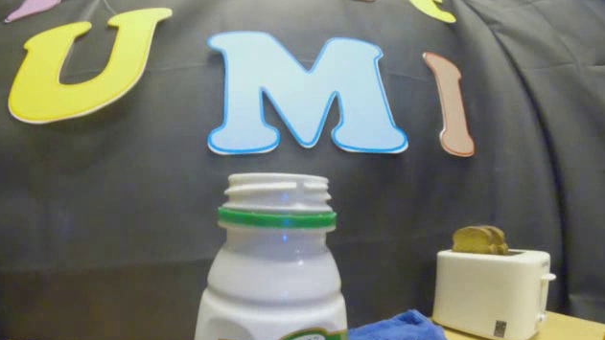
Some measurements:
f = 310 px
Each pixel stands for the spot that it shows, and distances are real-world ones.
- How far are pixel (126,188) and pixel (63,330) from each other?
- 0.366 m
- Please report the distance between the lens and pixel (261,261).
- 0.084 m
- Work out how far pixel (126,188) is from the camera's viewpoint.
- 0.486 m
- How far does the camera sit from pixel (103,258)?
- 0.454 m
